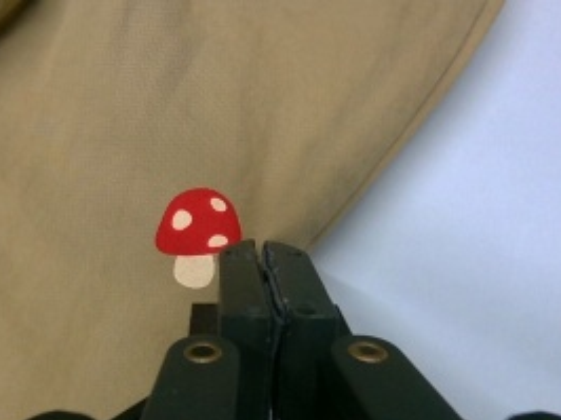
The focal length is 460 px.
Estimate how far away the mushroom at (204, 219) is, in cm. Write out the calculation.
Actual size ≈ 2.7 cm
Opposite edges: (174, 266), (222, 194)
Apparent size = sqrt((222 - 174)^2 + (266 - 194)^2) = 87 px
Distance from the camera = focal length * actual size / apparent size = 460 * 2.7 / 87 = 14.3 cm
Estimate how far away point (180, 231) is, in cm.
14.4
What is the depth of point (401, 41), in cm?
15.3
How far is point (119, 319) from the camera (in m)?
0.14
